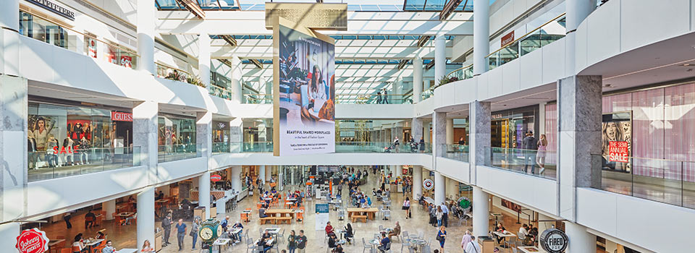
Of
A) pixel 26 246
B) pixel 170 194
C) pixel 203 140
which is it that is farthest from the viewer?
pixel 170 194

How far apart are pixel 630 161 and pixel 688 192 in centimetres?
133

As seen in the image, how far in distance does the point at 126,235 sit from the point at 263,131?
20.0m

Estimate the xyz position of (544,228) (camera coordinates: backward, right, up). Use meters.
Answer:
(-14.21, 8.12, -4.19)

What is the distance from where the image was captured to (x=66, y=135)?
14.7 meters

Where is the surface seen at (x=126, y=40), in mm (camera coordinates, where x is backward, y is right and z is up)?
(-16266, -10418, 4075)

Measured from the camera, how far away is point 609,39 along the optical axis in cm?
608

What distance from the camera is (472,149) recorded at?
1376cm

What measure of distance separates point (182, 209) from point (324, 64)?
15753 mm

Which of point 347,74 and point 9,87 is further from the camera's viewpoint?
point 347,74

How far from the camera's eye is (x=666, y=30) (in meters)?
4.86

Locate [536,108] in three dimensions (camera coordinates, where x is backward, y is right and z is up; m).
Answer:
(-15.60, 8.52, 0.83)

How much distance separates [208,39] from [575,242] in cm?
1935

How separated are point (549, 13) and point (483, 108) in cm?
391

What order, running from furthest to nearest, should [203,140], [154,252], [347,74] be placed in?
[347,74] → [203,140] → [154,252]

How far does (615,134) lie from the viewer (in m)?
11.2

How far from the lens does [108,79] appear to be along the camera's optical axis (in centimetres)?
1122

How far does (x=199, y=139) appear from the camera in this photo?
1919 centimetres

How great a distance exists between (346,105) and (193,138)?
484 inches

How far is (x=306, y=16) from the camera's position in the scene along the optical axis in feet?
22.5

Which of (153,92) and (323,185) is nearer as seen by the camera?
(153,92)

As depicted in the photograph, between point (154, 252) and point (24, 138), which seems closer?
point (24, 138)

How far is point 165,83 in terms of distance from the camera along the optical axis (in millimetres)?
14828
